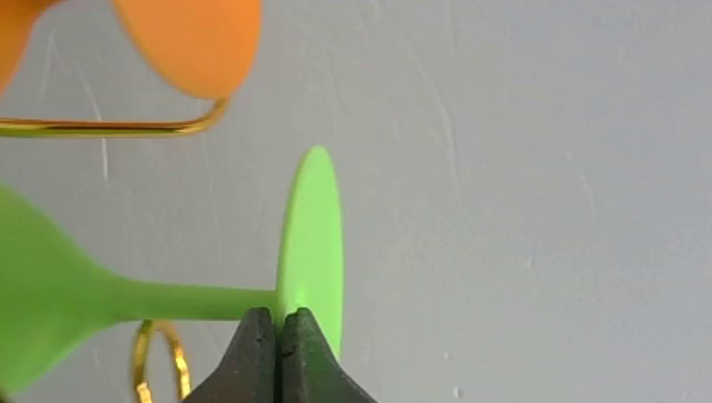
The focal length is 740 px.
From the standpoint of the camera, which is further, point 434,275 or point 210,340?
point 210,340

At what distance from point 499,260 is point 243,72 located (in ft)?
0.78

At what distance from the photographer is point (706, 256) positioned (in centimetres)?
38.0

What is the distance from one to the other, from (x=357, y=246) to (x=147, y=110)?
0.15m

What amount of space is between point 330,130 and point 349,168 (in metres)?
0.02

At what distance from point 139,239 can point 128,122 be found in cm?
7.3

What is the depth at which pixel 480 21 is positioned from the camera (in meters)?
0.39

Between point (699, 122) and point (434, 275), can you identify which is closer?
point (699, 122)

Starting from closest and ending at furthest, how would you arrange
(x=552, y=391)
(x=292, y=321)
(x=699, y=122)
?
(x=292, y=321)
(x=699, y=122)
(x=552, y=391)

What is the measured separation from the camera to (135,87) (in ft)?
1.45

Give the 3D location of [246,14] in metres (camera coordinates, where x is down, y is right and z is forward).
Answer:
(-0.052, -0.031, 0.208)

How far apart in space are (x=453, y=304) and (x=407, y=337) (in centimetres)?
3.2

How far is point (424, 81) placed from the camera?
15.87 inches

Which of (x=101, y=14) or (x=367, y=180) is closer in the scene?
(x=367, y=180)

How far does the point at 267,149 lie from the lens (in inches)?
16.83

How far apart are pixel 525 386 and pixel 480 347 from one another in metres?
0.03

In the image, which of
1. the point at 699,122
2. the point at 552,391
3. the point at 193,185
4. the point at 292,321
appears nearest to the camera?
the point at 292,321

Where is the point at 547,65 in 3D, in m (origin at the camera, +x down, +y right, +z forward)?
(-0.068, 0.096, 0.388)

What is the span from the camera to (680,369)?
0.39 metres

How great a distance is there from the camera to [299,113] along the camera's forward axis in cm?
42.0

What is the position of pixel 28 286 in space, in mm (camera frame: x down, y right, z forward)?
(20, -77, 165)

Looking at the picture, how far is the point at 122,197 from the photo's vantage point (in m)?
0.45

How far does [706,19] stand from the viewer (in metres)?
0.37
